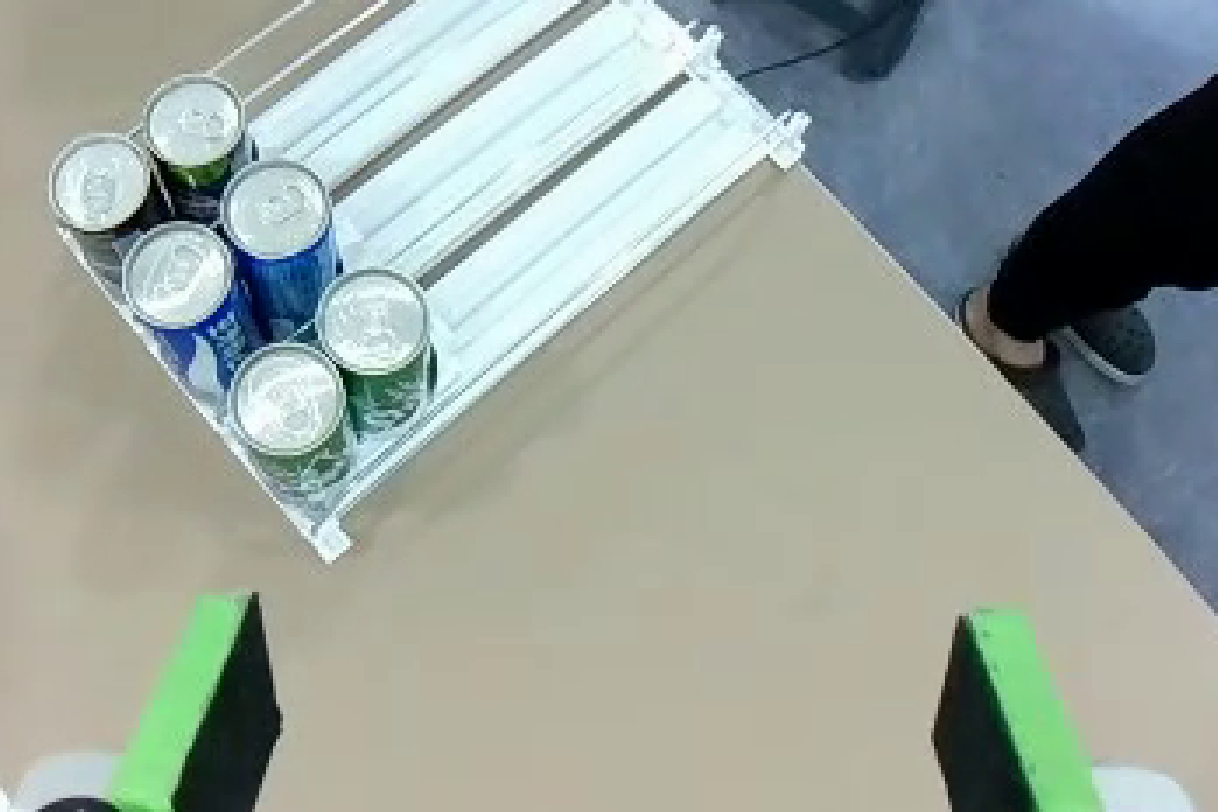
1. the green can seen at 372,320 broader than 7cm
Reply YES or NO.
NO
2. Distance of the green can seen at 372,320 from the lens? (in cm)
56
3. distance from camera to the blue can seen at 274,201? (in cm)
51
